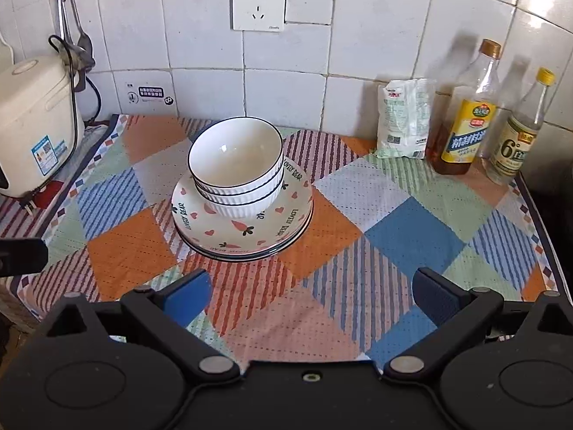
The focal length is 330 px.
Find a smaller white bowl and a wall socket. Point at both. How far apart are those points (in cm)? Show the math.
Smaller white bowl: at (242, 210), depth ≈ 41.4 cm
Wall socket: at (259, 2), depth ≈ 44.8 cm
Offset in the image plane ≈ 33.0 cm
Depth offset = 44.8 - 41.4 = 3.4 cm
Distance = √(offset in the image plane² + depth offset²) = √(33.0² + 3.4²) = 33.2 cm
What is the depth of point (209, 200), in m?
0.398
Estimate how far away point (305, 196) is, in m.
0.454
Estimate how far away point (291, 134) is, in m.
0.615
